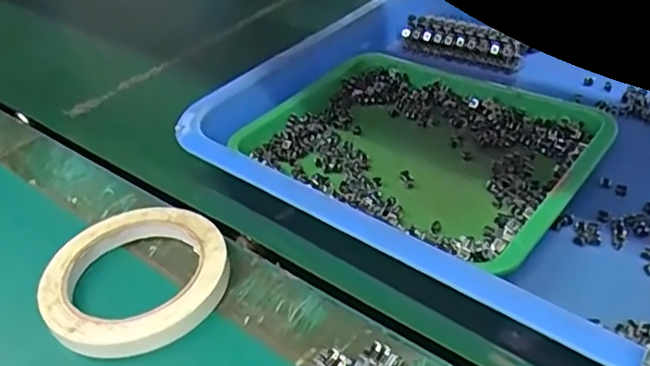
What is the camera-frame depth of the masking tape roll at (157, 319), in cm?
35.3
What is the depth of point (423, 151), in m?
0.404
